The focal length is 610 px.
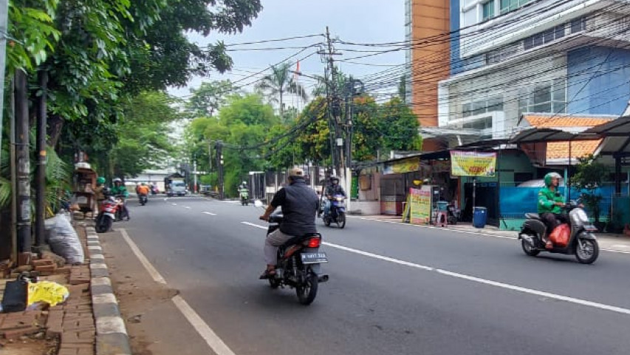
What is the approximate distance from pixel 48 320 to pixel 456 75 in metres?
37.0

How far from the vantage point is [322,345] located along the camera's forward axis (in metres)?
5.21

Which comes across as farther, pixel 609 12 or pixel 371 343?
pixel 609 12

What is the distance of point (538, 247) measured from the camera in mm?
10236

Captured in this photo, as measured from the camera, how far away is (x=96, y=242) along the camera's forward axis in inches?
565

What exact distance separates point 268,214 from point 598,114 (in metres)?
26.1

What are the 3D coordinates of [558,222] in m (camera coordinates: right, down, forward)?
(4.17, 0.75, 9.89)

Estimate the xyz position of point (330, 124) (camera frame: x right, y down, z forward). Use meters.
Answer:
(0.92, -2.58, 30.88)

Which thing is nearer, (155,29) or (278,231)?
(278,231)

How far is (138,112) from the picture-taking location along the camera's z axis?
28793mm

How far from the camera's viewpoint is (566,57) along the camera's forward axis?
96.2ft

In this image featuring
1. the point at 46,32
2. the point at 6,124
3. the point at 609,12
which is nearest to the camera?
the point at 46,32

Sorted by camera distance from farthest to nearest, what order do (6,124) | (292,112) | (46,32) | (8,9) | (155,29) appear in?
1. (292,112)
2. (155,29)
3. (6,124)
4. (46,32)
5. (8,9)

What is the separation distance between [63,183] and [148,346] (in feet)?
27.9

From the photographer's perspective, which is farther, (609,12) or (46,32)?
(609,12)

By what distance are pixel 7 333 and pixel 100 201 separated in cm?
1511

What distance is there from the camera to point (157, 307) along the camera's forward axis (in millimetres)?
7211

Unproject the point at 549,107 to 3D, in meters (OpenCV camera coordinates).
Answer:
(12.48, -3.79, 31.22)

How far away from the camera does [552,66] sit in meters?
30.4

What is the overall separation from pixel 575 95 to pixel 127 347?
28.4m

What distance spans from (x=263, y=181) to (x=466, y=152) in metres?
31.7

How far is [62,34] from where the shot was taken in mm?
7981

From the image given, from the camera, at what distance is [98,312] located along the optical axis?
6.37m
